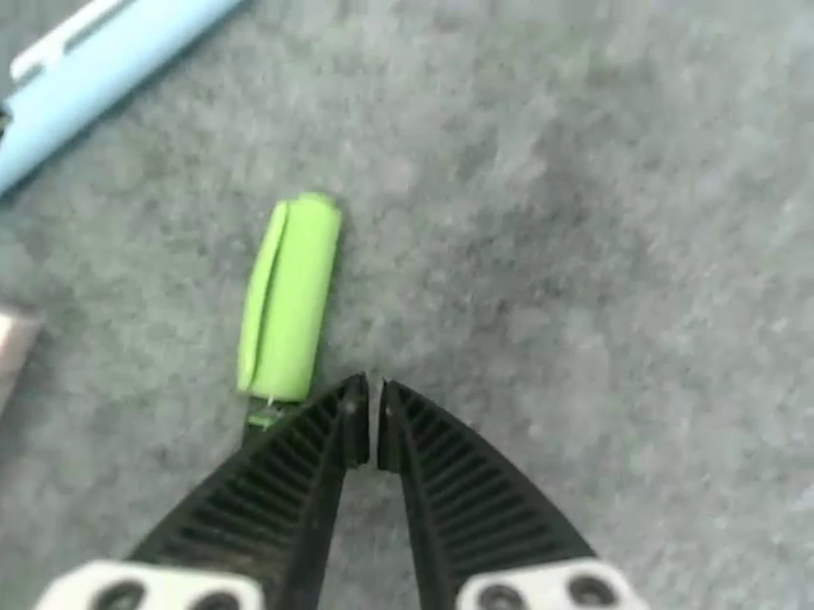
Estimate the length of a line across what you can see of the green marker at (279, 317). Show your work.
Physical span ≈ 1.6 cm
Endpoints: (243, 310), (322, 325)
Apparent span = √((322 − 243)² + (325 − 310)²) = 80 px
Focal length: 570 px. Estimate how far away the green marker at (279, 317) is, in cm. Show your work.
Depth = focal length × physical span ÷ apparent span = 570 × 1.6 ÷ 80 = 11.4 cm
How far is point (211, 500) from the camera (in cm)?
8.9
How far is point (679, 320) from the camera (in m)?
0.148
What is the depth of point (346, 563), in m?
0.126
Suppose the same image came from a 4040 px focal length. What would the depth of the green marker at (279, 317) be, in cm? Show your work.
Depth = focal length × physical span ÷ apparent span = 4040 × 1.6 ÷ 80 = 80.8 cm
